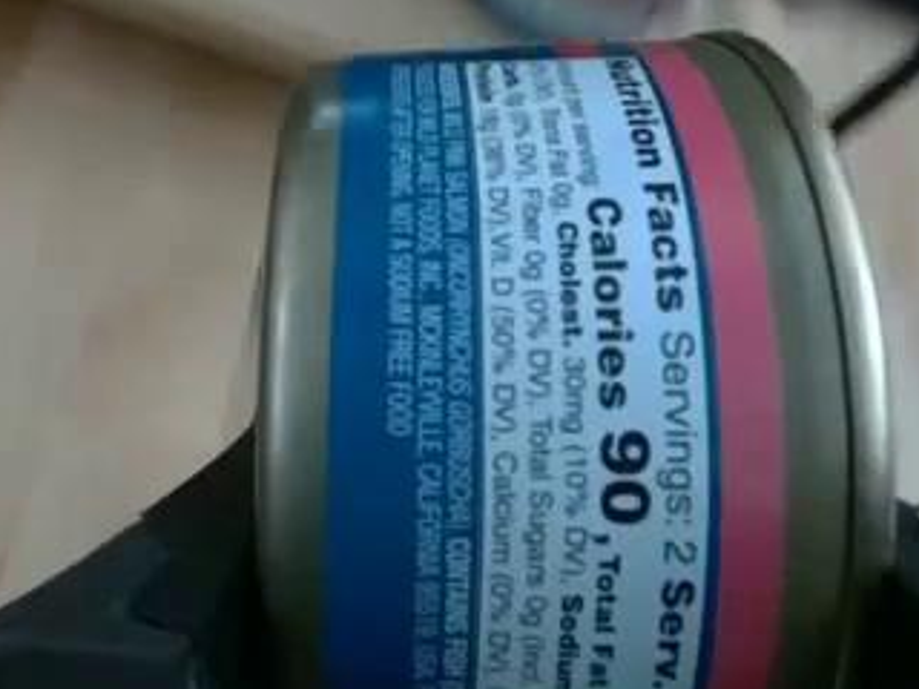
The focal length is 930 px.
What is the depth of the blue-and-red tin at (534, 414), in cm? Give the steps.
Real span ≈ 4.7 cm
Edges: (257, 414), (883, 414)
Apparent span = 883 - 257 = 626 px
Depth = focal length · real span / apparent span = 930 · 4.7 / 626 = 7.0 cm
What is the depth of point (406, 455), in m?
0.07
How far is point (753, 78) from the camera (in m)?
0.08
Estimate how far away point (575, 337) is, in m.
0.07
